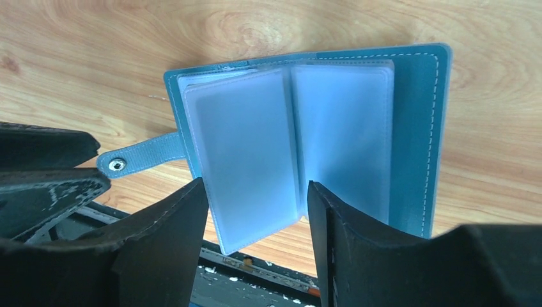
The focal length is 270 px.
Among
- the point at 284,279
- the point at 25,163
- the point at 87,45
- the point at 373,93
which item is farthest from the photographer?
the point at 284,279

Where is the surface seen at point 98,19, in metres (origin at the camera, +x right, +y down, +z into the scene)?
(-0.108, -0.085, 0.173)

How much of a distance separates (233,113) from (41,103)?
0.20 meters

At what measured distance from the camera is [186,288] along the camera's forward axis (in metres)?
0.11

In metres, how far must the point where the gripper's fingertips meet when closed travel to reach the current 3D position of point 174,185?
0.10

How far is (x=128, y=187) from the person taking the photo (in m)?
0.23

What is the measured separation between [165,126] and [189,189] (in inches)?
3.51

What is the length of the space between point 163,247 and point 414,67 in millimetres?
110

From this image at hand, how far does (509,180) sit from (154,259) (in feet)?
0.58

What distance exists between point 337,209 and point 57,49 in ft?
0.72

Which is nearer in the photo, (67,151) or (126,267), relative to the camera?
(126,267)

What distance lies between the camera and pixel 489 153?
0.467 ft

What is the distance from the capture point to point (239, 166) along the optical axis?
133 millimetres

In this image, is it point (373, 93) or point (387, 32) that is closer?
point (373, 93)

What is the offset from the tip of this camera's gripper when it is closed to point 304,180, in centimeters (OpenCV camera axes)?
(2.6, -0.2, 0.1)

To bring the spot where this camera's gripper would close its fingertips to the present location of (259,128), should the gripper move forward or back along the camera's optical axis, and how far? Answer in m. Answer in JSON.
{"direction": "back", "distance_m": 0.018}

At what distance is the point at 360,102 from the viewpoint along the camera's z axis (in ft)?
0.35

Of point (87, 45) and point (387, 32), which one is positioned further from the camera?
point (87, 45)

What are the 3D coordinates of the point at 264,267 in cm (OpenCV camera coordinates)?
(-0.4, 10.0, 23.9)

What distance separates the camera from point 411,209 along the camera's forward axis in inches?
4.86

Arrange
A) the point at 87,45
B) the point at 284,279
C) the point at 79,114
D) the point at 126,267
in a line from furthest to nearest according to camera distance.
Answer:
the point at 284,279, the point at 79,114, the point at 87,45, the point at 126,267

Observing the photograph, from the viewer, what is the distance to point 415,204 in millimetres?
122

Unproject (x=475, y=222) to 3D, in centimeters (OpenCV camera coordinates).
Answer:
(12.6, 4.3, 16.5)

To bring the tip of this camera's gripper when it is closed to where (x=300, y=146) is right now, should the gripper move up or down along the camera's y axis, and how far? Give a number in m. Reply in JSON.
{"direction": "up", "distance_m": 0.021}

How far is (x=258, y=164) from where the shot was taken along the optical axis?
0.452ft

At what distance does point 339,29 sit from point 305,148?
0.06m

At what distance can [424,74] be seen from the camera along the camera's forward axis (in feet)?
0.34
